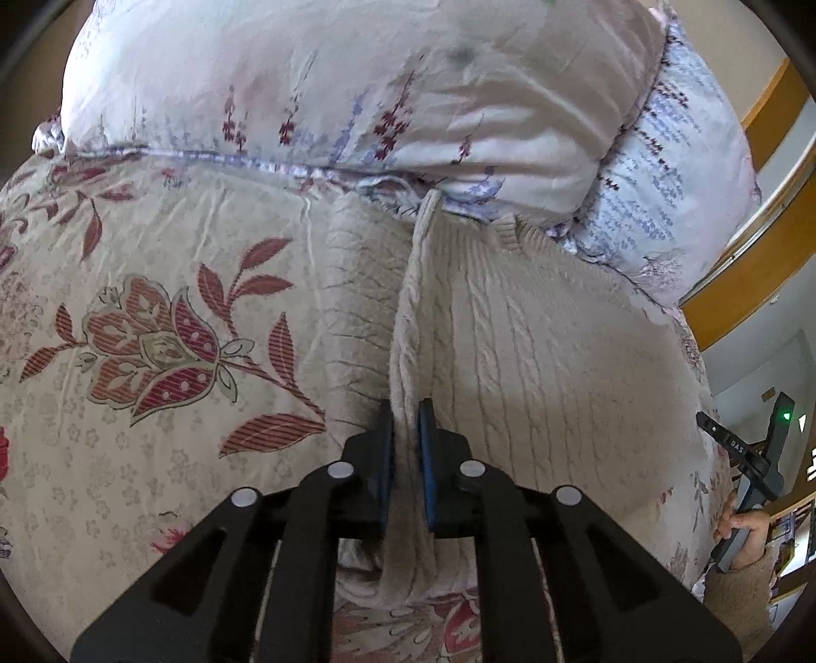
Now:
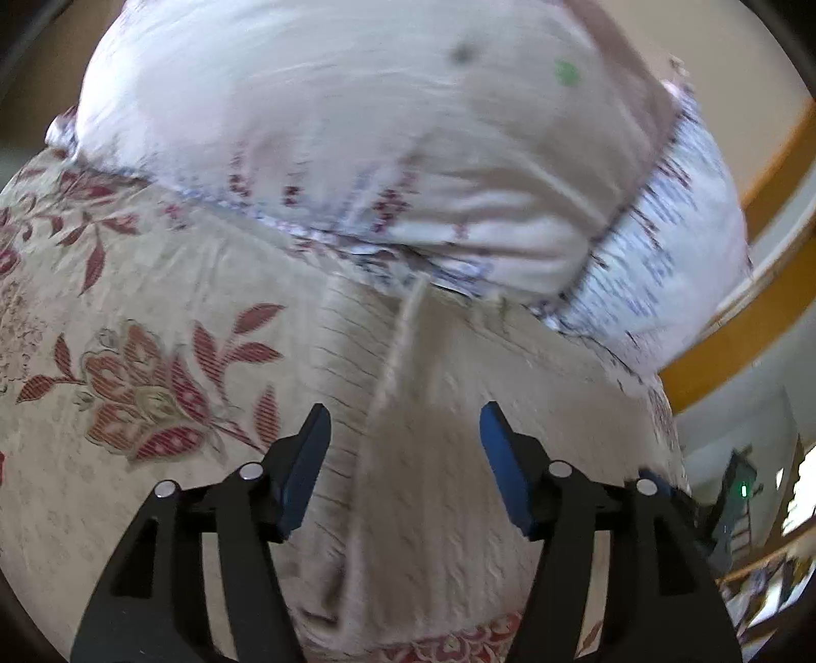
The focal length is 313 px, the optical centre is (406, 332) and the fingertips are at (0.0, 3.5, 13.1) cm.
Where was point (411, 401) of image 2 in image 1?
[437, 312]
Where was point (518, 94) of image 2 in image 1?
[502, 11]
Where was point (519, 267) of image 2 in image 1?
[529, 183]
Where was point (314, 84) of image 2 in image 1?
[300, 21]
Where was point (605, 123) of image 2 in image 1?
[594, 40]
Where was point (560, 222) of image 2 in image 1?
[563, 137]
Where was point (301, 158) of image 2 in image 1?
[293, 94]
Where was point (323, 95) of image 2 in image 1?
[310, 29]
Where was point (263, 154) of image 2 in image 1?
[254, 95]
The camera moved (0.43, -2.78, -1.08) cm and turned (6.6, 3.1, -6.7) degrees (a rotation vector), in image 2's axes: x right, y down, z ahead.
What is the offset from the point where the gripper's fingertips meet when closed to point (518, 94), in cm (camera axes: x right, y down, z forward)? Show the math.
Same point in image 1: (502, 11)
Lens distortion: too large to triangulate
Depth ≈ 14.1 cm
Right of the camera ≈ 6.9 cm
Down from the camera ≈ -14.6 cm
Offset = (right, down, depth) - fingertips = (6.9, -14.6, 14.1) - (0.0, 3.5, 13.1) = (6.9, -18.1, 1.0) cm
Would the fingertips close on that exact spot? no
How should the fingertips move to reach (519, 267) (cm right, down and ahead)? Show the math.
Same point in image 1: (529, 183)
Lens distortion: too large to triangulate
Depth ≈ 25.1 cm
Right of the camera ≈ 9.7 cm
Down from the camera ≈ -5.6 cm
Offset = (right, down, depth) - fingertips = (9.7, -5.6, 25.1) - (0.0, 3.5, 13.1) = (9.7, -9.1, 12.0) cm
Would the fingertips close on that exact spot? no
